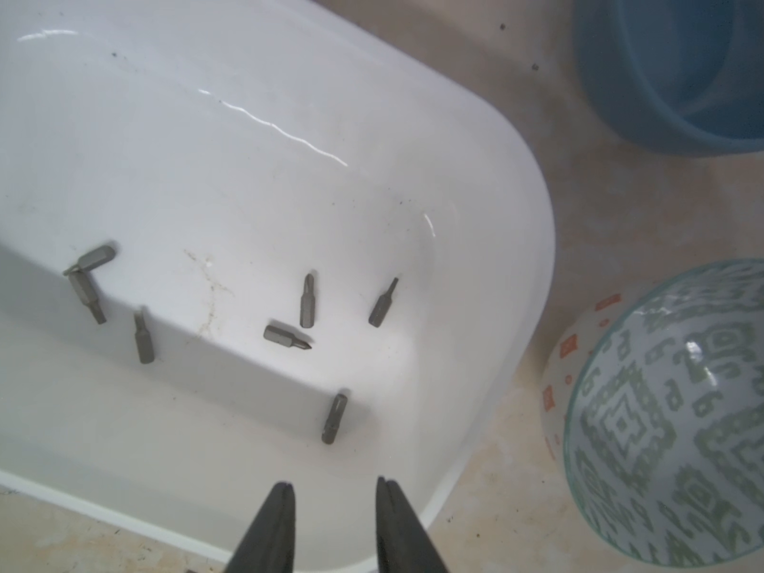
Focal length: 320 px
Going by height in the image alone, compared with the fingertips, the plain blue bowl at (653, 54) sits higher.
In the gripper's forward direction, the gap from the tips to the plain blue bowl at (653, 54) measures 0.122 metres.
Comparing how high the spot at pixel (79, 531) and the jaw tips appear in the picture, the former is lower.
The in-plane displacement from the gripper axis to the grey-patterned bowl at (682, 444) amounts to 0.170 metres to the right and 0.046 metres down.
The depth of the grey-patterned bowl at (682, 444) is 0.162 metres.
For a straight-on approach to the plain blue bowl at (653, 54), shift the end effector 0.142 metres to the right and 0.117 metres up.
